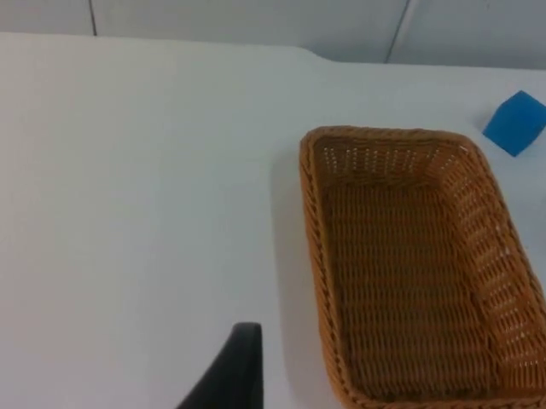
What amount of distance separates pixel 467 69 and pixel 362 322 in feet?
1.451

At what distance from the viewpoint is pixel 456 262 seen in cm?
52.3

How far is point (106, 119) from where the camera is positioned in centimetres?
58.6

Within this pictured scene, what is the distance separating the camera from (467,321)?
1.589 ft

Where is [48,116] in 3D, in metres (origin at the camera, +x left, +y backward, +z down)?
(0.250, -0.577, -0.107)

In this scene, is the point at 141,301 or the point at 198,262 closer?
the point at 141,301

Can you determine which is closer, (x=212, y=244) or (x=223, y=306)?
(x=223, y=306)

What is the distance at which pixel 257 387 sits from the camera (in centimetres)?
9.4

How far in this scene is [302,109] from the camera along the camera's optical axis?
2.103 feet

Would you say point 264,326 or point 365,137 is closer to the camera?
point 264,326

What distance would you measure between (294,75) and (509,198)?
301 millimetres

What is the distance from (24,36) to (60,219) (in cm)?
28.9

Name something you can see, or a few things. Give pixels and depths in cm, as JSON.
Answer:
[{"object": "wicker basket", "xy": [409, 265], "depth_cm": 51.4}]

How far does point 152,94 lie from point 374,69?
297 mm

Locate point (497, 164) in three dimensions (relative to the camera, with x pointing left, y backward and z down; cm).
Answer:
(-26.5, -63.1, -6.0)

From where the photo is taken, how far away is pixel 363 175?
566 mm

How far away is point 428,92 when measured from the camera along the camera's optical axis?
2.275 ft

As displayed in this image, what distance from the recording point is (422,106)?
67.5 centimetres
